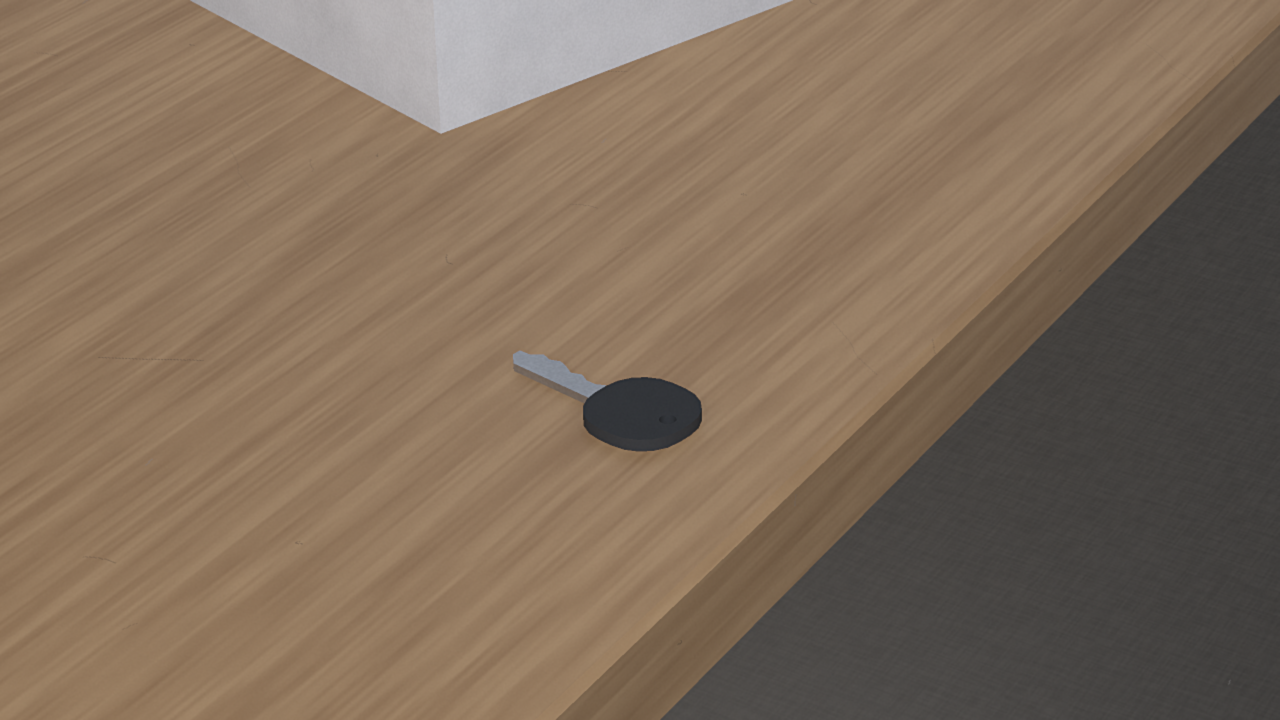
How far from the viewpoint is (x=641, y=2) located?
810 millimetres

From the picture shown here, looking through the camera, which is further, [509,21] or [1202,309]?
[1202,309]

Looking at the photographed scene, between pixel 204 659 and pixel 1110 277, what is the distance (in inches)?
65.43

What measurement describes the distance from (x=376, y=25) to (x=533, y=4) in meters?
0.044

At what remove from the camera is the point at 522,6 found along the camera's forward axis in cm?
78.0

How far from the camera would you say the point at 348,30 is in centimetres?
79.6

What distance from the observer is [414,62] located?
775 mm

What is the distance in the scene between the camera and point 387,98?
793 millimetres

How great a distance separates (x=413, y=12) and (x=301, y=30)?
0.061m

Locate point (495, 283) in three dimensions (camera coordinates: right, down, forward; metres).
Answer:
(-0.036, -0.019, 0.704)

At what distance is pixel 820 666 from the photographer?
5.722 ft

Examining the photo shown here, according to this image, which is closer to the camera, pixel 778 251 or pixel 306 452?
pixel 306 452

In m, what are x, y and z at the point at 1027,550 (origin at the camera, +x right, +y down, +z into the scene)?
(0.256, 0.126, 1.849)

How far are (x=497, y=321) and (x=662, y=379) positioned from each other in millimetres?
53

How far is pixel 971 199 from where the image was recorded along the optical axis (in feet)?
2.424

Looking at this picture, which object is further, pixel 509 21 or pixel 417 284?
pixel 509 21

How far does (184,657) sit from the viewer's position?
571 mm
